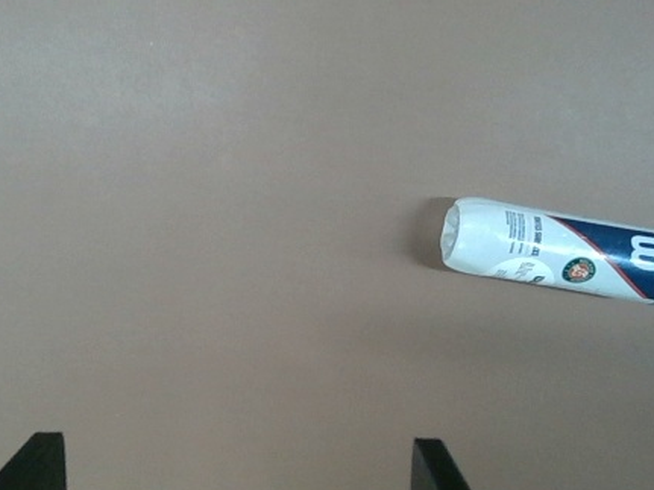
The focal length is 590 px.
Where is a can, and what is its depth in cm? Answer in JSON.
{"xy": [562, 251], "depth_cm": 54.6}
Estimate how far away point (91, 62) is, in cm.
60.5
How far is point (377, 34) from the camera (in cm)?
59.1
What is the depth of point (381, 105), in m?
0.602
